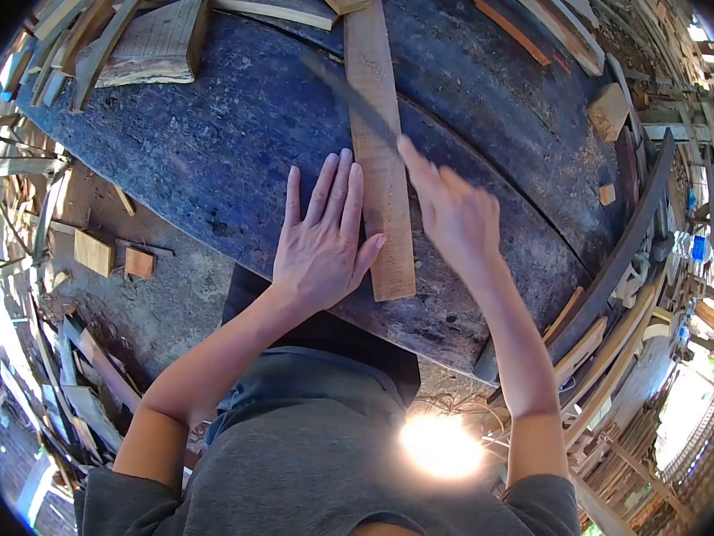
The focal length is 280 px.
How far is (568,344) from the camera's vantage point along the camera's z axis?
36.9 cm

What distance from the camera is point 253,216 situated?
11.20 inches

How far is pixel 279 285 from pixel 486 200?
23.3 centimetres

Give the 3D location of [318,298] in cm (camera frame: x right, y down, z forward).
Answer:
(-3.9, 3.1, 27.7)

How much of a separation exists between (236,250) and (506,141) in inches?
14.59

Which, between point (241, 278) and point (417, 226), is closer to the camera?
point (417, 226)

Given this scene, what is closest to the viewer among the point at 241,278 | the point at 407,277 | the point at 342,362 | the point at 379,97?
the point at 379,97

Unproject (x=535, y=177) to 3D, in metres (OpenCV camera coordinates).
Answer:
(0.258, -0.132, 0.320)

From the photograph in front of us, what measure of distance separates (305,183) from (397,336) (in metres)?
0.22

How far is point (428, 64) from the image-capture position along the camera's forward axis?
262 millimetres

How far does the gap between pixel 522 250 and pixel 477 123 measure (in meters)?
0.19

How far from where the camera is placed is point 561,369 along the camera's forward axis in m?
0.37

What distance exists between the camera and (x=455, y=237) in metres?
0.26

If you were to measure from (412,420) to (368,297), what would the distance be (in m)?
1.27

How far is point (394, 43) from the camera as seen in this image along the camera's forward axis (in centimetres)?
25.0

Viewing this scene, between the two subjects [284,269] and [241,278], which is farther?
[241,278]

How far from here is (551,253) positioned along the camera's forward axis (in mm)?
355

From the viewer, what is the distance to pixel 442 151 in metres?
0.30

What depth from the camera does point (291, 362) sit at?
0.34 m

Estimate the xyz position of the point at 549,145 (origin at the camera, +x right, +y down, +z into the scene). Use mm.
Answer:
(292, -187, 311)

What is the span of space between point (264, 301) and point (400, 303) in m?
0.16

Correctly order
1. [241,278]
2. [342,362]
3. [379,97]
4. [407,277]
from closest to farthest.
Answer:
[379,97] → [407,277] → [342,362] → [241,278]
